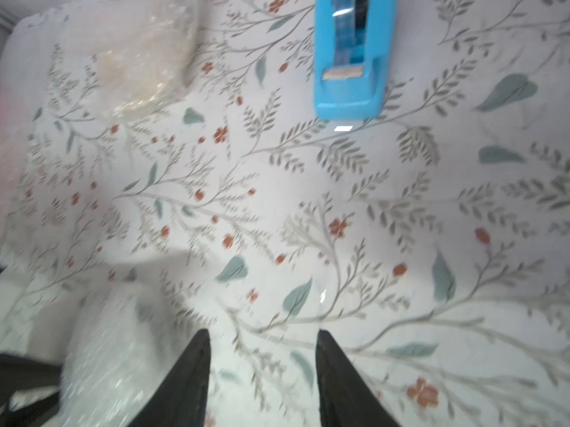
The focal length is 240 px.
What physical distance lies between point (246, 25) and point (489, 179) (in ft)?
0.822

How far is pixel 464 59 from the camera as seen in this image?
0.583 ft

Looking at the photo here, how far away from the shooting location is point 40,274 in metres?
0.303

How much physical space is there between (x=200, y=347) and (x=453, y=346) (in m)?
0.154

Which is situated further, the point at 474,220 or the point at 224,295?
the point at 224,295

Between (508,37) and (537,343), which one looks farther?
(508,37)

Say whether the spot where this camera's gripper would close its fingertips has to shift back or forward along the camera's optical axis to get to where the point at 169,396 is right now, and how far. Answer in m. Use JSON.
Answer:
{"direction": "back", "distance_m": 0.034}

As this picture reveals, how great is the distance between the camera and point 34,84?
388mm

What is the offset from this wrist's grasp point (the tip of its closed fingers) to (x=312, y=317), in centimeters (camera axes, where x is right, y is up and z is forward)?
(2.9, -2.4, 8.9)

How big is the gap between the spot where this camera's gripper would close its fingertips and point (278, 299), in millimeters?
100

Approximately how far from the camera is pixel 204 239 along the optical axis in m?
0.225

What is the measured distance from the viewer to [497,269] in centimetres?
15.6

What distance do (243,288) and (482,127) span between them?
0.665 ft

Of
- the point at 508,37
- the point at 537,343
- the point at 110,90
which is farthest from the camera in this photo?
the point at 110,90

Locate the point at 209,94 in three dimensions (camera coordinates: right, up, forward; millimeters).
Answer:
(-83, 121, 249)

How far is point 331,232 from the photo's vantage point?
0.619ft

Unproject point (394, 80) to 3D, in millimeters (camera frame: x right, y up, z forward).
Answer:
(83, 96, 191)

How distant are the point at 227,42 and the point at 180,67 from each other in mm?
58

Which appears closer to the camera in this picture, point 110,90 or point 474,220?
point 474,220

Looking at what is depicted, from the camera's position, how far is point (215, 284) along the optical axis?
215 millimetres

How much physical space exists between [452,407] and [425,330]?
4.0 centimetres

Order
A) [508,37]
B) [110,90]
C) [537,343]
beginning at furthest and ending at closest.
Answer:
1. [110,90]
2. [508,37]
3. [537,343]

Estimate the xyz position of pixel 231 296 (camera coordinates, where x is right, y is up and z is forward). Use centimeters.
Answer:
(-4.8, -6.8, 20.8)

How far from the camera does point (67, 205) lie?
30.5 centimetres

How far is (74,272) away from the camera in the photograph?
0.280 metres

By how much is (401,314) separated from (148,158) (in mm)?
285

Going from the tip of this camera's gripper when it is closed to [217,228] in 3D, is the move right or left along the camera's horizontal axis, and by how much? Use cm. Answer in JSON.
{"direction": "left", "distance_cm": 5.6}
